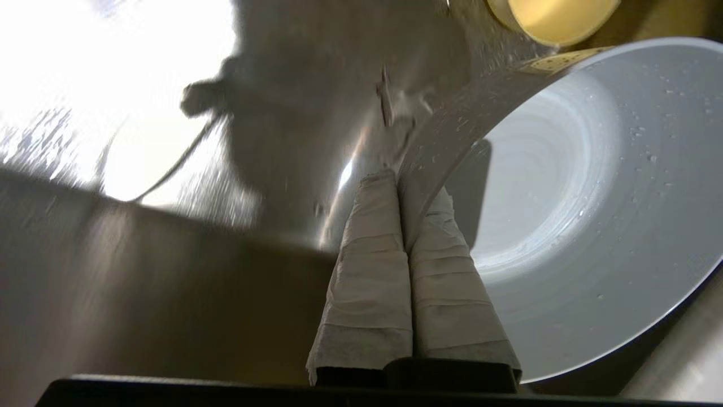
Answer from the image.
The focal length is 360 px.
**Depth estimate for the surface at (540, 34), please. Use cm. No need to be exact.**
Around 29 cm.

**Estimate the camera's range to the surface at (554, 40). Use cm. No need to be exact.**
The camera is 29 cm from the surface at (554, 40).

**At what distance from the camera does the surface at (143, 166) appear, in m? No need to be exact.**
About 0.28 m.

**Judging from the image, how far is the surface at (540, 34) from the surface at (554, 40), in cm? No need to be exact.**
Roughly 1 cm in a straight line.

